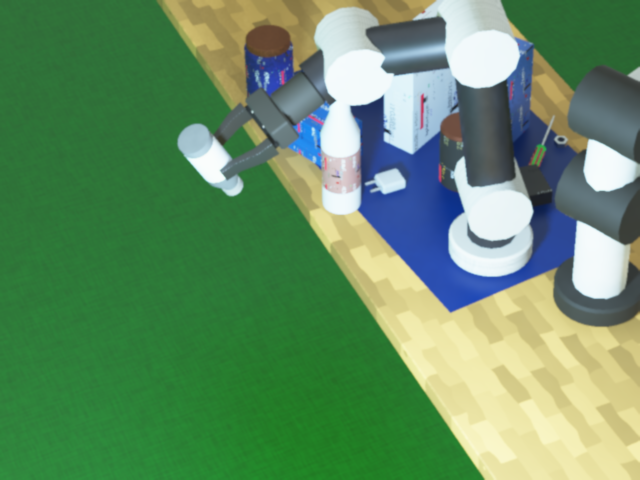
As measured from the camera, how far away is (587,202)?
275.0cm

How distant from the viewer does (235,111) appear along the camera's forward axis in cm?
281.7

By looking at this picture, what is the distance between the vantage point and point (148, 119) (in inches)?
167.79

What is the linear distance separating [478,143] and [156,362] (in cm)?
110.9

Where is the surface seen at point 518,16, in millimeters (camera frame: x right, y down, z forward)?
(454, -511, 4511)

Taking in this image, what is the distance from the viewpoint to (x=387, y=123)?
3171 millimetres

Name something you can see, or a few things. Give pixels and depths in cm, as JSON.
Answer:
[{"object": "bottle", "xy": [341, 160], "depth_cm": 299.7}]

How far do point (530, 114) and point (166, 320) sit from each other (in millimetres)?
922

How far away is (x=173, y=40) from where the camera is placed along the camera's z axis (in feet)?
14.678

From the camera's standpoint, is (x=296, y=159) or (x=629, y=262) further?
(x=296, y=159)

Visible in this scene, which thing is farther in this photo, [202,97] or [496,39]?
[202,97]

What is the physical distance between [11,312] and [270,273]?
51.0 cm

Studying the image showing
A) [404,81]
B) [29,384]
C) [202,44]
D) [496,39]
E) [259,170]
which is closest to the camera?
[496,39]

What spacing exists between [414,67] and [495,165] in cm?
20.4

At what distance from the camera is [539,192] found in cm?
305.7

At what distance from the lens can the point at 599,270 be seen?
2.830m

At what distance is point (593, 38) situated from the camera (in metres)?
4.441

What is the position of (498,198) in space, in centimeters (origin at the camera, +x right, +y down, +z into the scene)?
(25.9, -6.0, 286.3)
